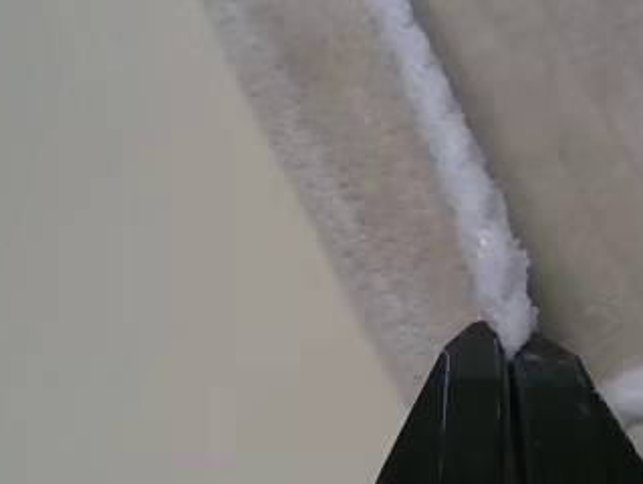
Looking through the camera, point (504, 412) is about 10.2 cm away.
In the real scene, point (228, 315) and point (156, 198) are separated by 3.5 cm, point to point.
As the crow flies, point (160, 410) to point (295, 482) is 3.4 cm.
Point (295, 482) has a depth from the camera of 16.6 cm.
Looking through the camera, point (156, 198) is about 19.4 cm away.
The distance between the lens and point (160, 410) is 17.6 cm.
